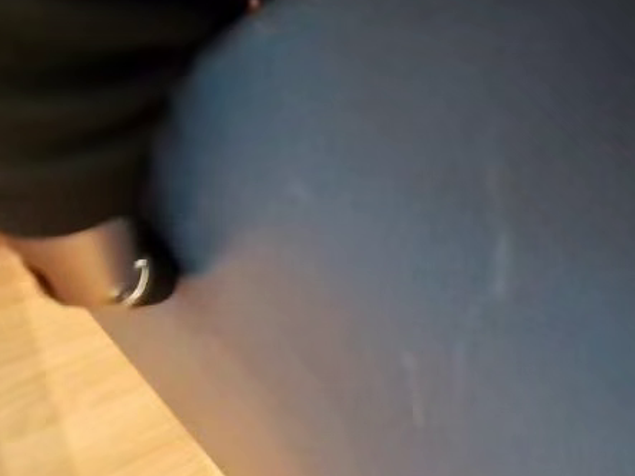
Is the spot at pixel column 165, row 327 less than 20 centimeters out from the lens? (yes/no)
Yes.

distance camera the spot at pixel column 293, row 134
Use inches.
2.4 inches, roughly.

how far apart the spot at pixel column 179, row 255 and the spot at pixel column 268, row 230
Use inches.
roughly 1.2 inches

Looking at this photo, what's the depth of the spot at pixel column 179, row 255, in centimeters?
That's 9.5 centimeters.

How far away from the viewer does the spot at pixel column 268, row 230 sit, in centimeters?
Depth: 7.4 centimeters.

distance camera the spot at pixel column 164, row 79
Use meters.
I'd estimate 0.068 meters.

